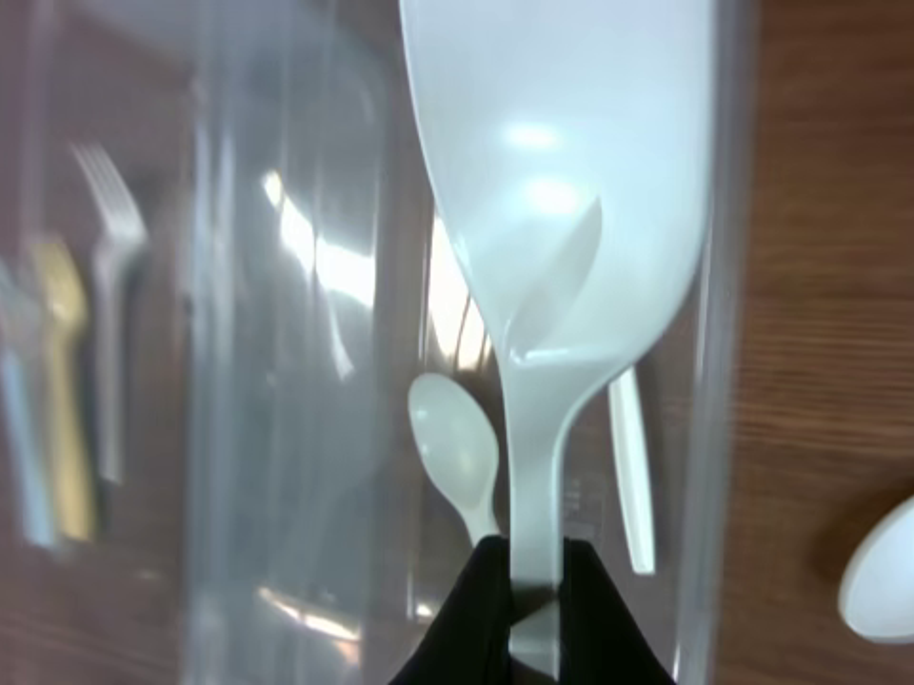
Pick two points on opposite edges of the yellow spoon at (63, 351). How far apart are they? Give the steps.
Real size ≈ 16.1 cm
Opposite edges: (55, 238), (79, 540)
Apparent size = sqrt((79 - 55)^2 + (540 - 238)^2) = 303 px
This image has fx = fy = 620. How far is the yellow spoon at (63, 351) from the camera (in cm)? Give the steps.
Distance = focal length * real size / apparent size = 620 * 16.1 / 303 = 32.9 cm
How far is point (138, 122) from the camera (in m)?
0.308
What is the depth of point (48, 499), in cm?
33.0
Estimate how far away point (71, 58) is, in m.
0.323
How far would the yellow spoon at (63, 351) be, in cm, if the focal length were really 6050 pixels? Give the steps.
Distance = focal length * real size / apparent size = 6050 * 16.1 / 303 = 321.5 cm
